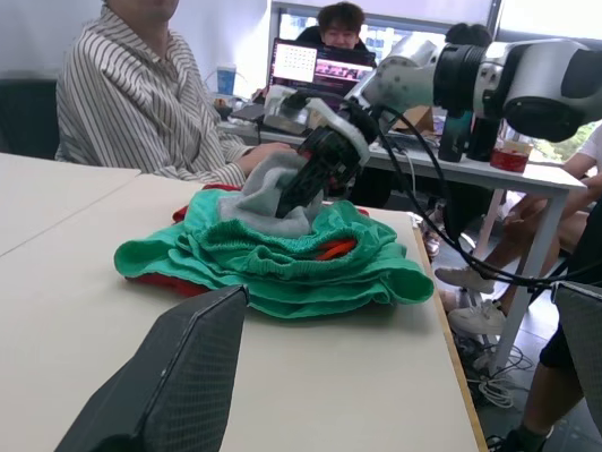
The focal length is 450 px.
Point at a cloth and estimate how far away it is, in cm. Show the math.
Position in the image: (209, 253)
Endpoints: (128, 242), (420, 269)
Size in pixels = √((420 − 128)² + (269 − 242)²) = 293 px
Real size ≈ 25.1 cm
Distance from the camera = focal length × real size ÷ size in pixels = 450 × 25.1 ÷ 293 = 38.5 cm
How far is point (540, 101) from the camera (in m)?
0.365
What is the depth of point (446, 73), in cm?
42.3
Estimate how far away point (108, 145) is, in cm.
82.6
